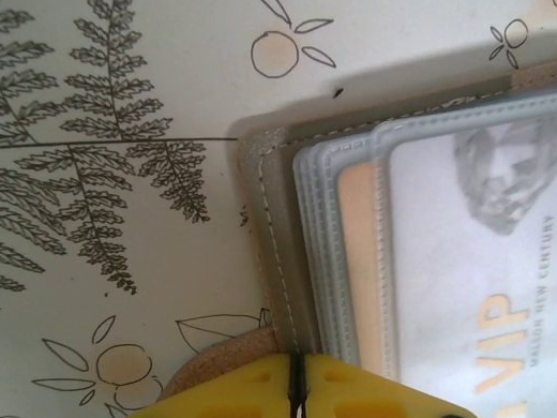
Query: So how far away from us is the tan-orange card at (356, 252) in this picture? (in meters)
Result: about 0.077 meters
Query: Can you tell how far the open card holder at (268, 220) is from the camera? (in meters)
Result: about 0.080 meters
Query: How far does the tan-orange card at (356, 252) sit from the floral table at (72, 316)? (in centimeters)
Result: about 5.4 centimeters
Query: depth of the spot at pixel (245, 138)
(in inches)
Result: about 3.0 inches
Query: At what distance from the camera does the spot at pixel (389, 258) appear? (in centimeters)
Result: about 7.8 centimeters
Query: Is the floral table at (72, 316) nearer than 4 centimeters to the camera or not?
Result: no
